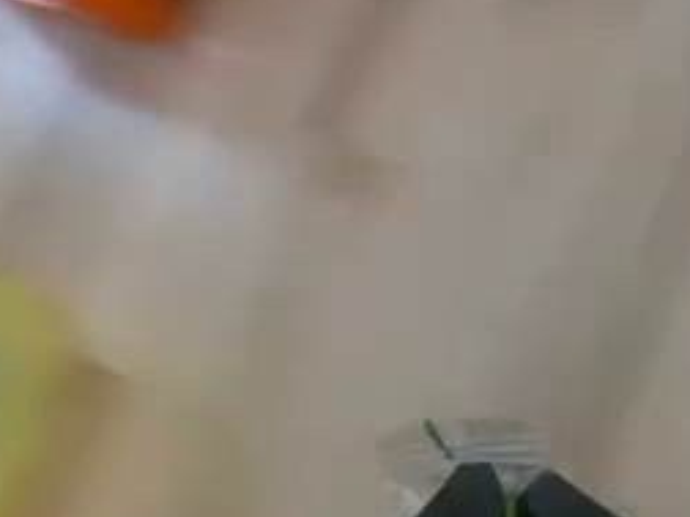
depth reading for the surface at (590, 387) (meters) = 0.225
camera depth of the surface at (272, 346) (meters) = 0.268
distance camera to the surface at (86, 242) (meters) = 0.307
